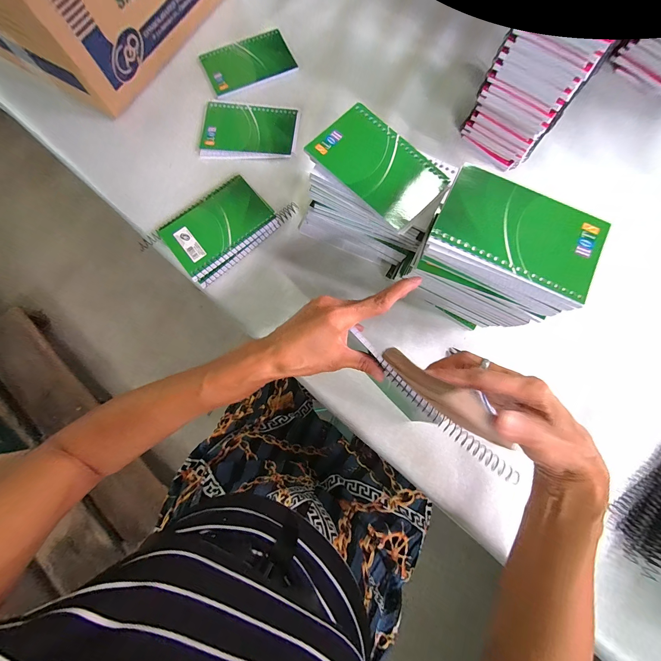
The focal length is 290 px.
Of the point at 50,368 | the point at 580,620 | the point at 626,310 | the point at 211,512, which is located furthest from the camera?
the point at 50,368

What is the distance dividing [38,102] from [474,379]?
2.535 feet

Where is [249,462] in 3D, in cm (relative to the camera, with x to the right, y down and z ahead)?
(-12.7, 20.7, 45.9)

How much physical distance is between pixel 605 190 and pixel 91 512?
5.144ft

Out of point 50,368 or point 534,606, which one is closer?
point 534,606

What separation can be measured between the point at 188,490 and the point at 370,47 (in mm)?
740

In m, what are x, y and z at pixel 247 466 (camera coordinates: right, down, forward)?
(-0.127, 0.209, 0.451)

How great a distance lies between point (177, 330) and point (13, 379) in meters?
0.567

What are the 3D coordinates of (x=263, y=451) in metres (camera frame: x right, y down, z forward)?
(-0.108, 0.195, 0.471)

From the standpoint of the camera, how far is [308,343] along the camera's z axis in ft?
0.854

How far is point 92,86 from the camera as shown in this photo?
383mm

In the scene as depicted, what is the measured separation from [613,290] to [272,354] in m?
0.489

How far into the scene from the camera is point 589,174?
16.75 inches

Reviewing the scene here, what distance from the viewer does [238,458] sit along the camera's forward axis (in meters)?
0.466

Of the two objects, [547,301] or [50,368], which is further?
[50,368]

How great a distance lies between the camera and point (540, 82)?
324mm

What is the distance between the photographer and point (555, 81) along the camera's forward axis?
315mm

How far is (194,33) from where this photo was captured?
0.453 metres

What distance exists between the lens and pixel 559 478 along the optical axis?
24.1 cm

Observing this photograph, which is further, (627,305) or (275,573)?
(627,305)

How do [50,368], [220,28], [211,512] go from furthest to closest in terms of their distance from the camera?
1. [50,368]
2. [220,28]
3. [211,512]

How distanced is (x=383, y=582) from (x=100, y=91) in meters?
0.763

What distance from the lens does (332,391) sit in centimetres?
35.4
